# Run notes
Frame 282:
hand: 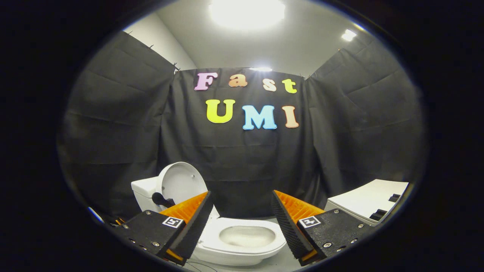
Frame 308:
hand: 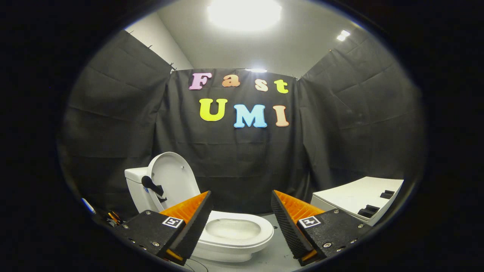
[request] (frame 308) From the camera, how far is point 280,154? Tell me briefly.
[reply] Estimated at 1.28 m.
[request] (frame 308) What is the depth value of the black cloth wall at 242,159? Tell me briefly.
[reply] 1.21 m or so.
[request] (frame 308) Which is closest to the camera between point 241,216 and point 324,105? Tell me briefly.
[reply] Looks like point 241,216.
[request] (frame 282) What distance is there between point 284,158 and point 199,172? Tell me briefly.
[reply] roughly 0.87 m
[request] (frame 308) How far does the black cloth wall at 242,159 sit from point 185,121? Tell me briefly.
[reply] About 0.77 m, straight-line.
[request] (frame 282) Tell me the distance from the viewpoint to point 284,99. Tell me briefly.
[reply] Around 1.43 m.
